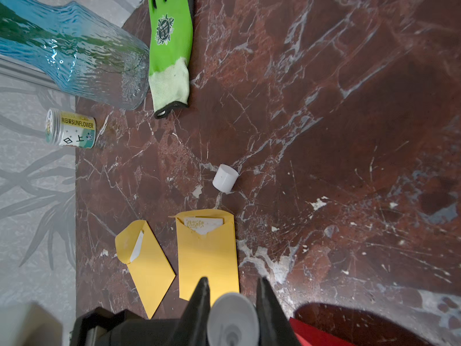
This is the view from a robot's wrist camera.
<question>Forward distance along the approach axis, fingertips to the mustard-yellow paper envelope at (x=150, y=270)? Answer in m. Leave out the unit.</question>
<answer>0.16</answer>
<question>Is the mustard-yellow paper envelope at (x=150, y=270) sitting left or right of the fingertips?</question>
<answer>left</answer>
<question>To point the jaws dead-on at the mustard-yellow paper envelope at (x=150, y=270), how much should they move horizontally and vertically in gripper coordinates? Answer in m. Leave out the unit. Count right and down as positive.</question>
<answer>-0.14, 0.20</answer>
